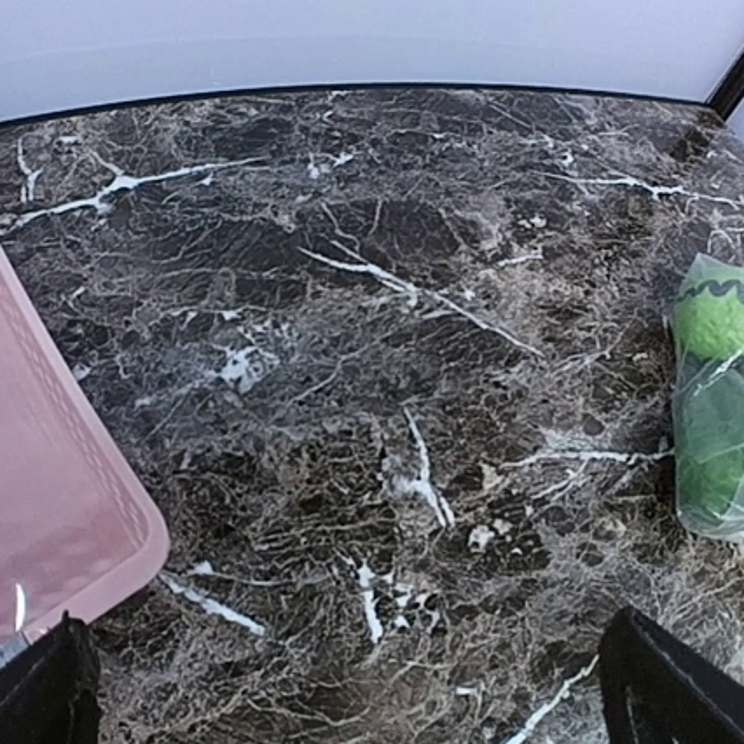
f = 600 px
Operator: Would the green ball seen at 727,308 get closer to the centre if the camera's view shifted left?
Robot: no
Operator: For the green ball seen at 727,308 to be deleted by the crop, which half of the frame should be trimmed off, right or left?
Robot: right
